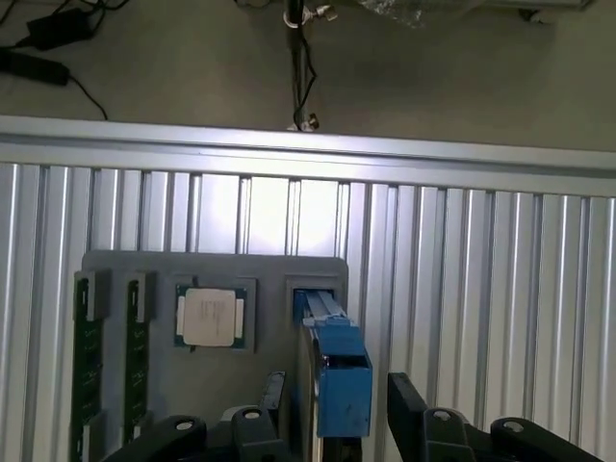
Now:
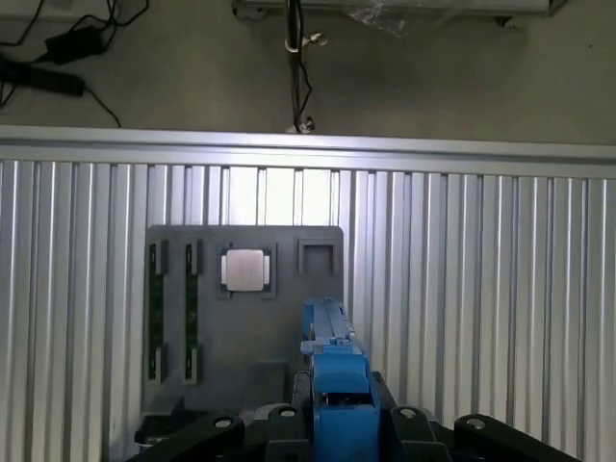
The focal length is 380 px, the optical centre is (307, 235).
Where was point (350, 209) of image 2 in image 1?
[363, 234]
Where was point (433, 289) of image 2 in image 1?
[470, 345]
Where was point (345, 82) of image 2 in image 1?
[353, 77]
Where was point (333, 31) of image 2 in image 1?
[342, 21]
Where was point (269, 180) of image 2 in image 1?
[255, 193]
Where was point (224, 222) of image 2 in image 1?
[194, 248]
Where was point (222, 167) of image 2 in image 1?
[192, 174]
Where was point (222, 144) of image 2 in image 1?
[192, 144]
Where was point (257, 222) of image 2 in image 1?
[237, 249]
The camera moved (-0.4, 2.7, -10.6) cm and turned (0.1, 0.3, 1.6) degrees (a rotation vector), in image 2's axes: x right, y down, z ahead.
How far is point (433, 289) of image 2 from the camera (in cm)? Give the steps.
Match in image 1: (470, 345)
Lens distortion: small
Corrected for the turn = (470, 345) rotated by (-0.1, -0.3, -1.6) degrees = (471, 341)
Shift in y = 341 - 289 = 52 px
Pixels from centre = 341 - 235 = 106 px
Depth = (focal length * move down - pixels from centre * move ahead) / shift = (380 * 2.7 - 106 * (-10.6)) / 52 = (1026 - (-1123.6)) / 52 = 2149.6 / 52 = 41.3 cm
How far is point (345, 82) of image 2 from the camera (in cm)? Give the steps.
Match in image 1: (353, 77)
Lens distortion: small
Corrected for the turn = (353, 77) rotated by (-0.1, -0.3, -1.6) degrees = (347, 77)
Shift in y = 77 - 82 = -5 px, too small to triangulate
Depth by eye ~ 126.6 cm
